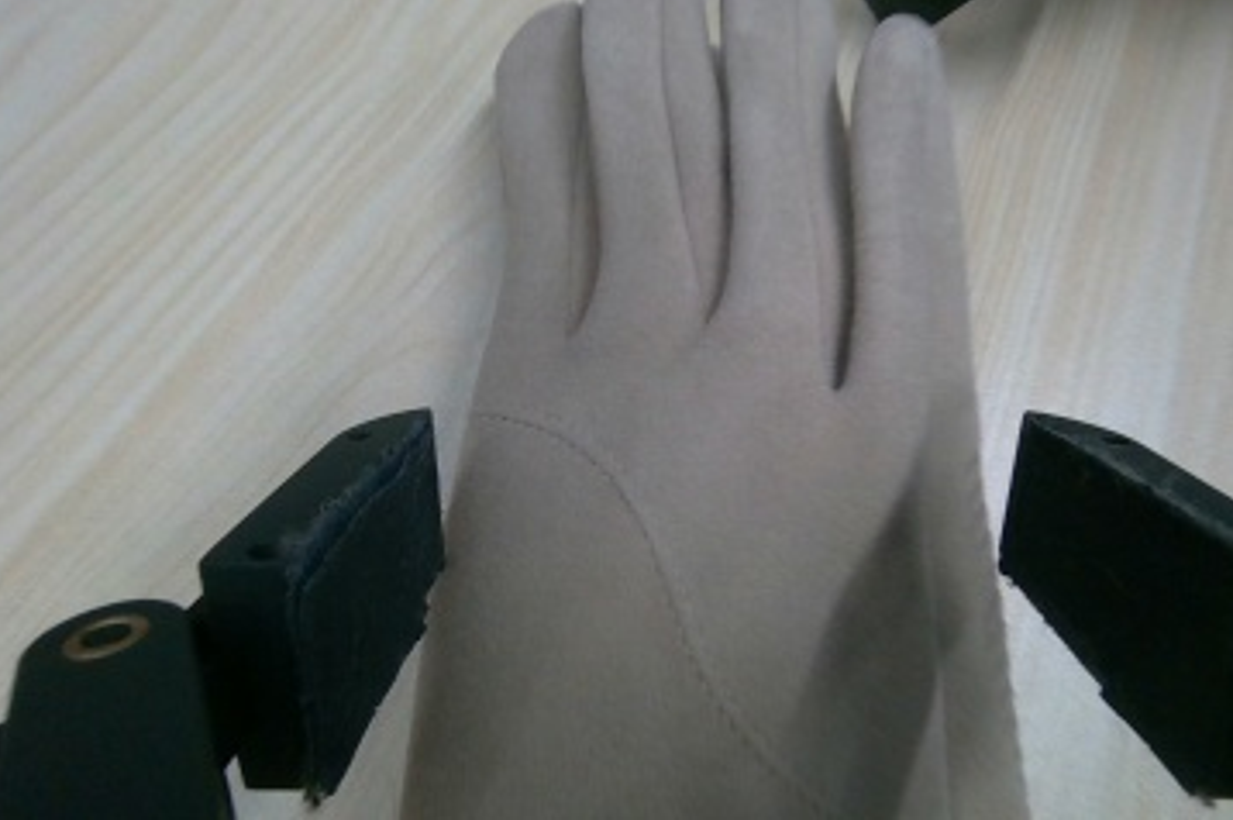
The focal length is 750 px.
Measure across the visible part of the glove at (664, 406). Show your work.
Real size: about 9.0 cm
Endpoints: (473, 406), (976, 406)
Size in the image = 976 - 473 = 503 px
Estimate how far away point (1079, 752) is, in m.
0.13
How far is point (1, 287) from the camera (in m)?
0.15
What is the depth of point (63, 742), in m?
0.05
